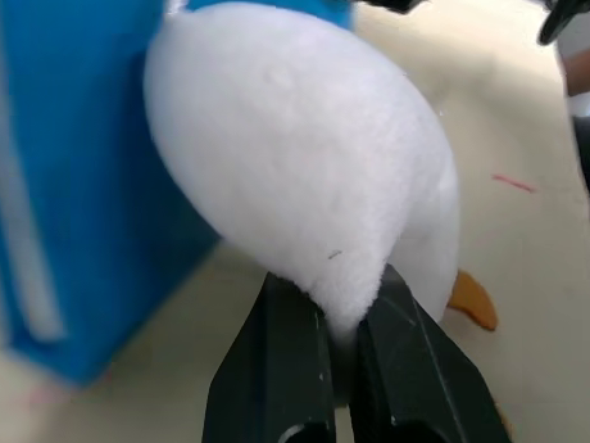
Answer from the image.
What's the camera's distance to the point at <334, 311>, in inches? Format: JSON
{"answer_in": 3}
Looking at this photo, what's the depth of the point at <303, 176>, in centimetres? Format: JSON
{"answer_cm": 7}
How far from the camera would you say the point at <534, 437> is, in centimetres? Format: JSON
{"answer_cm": 12}
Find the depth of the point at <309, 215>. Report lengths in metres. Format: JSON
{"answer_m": 0.07}
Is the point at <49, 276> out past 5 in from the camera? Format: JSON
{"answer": false}
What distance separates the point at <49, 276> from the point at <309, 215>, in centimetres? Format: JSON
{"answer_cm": 5}
